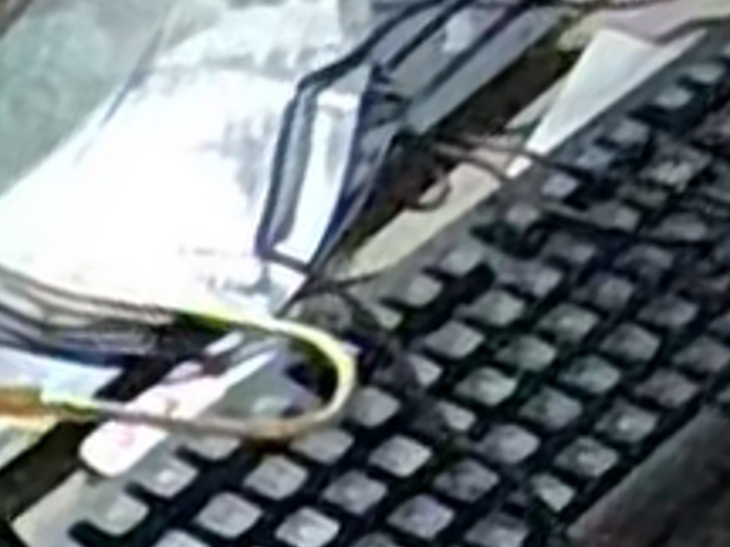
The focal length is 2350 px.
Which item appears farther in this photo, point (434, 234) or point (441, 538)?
point (434, 234)

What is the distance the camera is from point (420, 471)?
2.075 ft

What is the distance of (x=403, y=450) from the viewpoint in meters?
0.640

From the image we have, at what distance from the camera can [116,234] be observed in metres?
0.743

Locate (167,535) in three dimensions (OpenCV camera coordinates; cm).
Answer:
(-5.2, 6.9, 61.2)

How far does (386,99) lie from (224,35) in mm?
71

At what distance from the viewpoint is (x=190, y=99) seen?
2.689 ft

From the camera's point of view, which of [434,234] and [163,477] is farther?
[434,234]

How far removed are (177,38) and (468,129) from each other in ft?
0.381

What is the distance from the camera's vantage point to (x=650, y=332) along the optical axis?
0.677 metres

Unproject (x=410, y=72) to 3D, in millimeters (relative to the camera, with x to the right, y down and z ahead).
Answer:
(16, -70, 823)

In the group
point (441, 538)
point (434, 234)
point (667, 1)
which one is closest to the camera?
point (441, 538)

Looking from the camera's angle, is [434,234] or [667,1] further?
[667,1]

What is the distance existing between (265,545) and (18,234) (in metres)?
0.176

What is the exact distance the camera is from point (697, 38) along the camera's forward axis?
0.821 m

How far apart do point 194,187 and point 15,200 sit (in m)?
0.058

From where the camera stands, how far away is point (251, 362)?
0.689m

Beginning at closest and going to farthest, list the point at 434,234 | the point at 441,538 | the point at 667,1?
the point at 441,538 → the point at 434,234 → the point at 667,1

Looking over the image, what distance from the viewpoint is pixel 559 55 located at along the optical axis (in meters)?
0.845

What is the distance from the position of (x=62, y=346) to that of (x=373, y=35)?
0.605 ft

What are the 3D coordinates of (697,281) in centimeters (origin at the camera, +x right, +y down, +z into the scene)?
(9.8, 0.3, 69.5)

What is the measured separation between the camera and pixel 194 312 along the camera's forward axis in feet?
2.348

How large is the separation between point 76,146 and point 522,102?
155 millimetres
